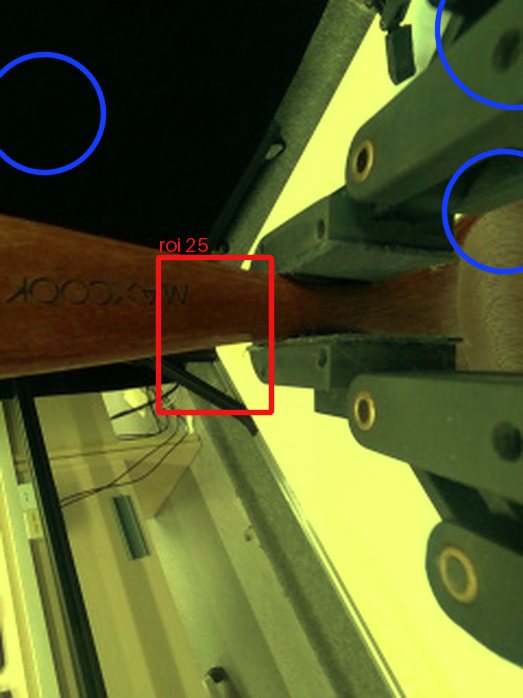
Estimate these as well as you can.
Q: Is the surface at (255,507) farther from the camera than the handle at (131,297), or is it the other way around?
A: surface at (255,507)
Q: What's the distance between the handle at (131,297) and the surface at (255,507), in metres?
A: 1.56
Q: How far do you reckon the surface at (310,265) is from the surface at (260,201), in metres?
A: 1.59
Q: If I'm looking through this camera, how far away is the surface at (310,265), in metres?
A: 0.09
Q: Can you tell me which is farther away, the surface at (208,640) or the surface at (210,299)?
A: surface at (208,640)
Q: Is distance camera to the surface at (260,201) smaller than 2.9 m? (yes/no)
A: yes
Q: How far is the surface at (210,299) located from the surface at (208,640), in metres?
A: 2.00
